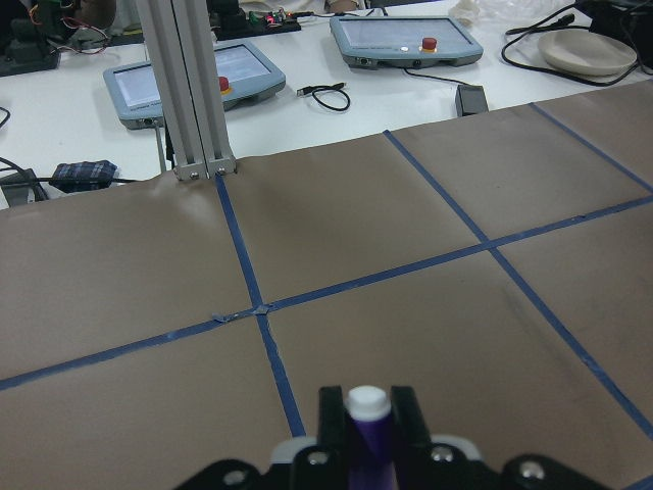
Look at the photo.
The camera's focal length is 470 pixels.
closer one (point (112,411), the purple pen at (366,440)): The purple pen at (366,440)
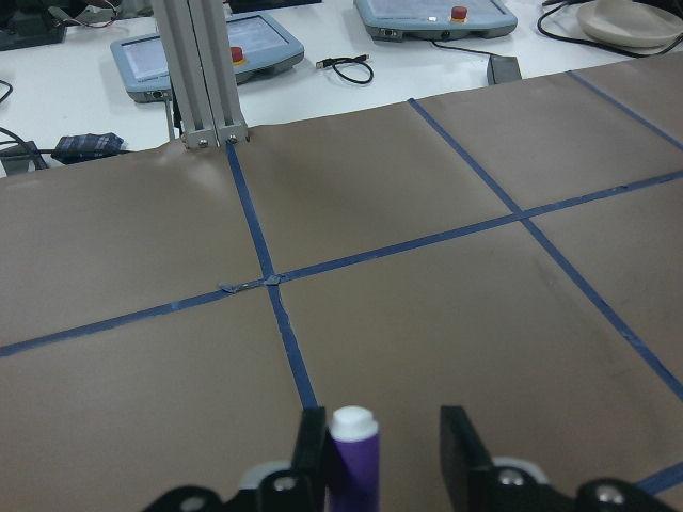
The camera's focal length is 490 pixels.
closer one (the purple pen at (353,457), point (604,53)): The purple pen at (353,457)
